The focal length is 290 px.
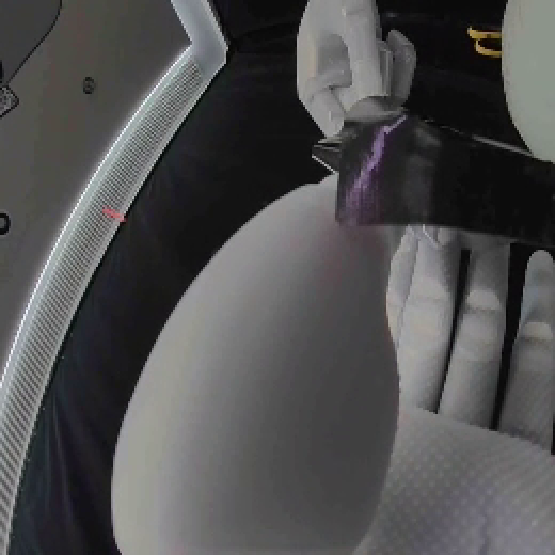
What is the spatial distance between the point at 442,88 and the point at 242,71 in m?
1.002

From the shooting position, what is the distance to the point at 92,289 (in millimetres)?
1228

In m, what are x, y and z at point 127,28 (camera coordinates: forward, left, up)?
(1.061, 0.730, 0.882)

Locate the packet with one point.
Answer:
(481, 186)

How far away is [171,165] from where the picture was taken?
1.279 meters

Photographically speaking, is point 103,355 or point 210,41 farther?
point 210,41

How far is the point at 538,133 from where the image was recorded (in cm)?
12.6

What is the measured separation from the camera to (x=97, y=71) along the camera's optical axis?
3.419 ft

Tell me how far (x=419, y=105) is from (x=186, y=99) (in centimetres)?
115.8

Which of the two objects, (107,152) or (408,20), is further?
(107,152)

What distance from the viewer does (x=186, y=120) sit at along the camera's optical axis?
139.0 cm

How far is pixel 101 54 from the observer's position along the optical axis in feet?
3.369

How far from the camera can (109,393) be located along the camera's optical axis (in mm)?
945

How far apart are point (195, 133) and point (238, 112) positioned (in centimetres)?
23.9

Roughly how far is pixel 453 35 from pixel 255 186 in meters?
0.887

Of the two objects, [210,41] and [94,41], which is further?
[210,41]

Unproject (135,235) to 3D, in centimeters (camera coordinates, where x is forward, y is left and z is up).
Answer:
(120.5, 62.6, 13.6)

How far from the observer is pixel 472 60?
73.9cm
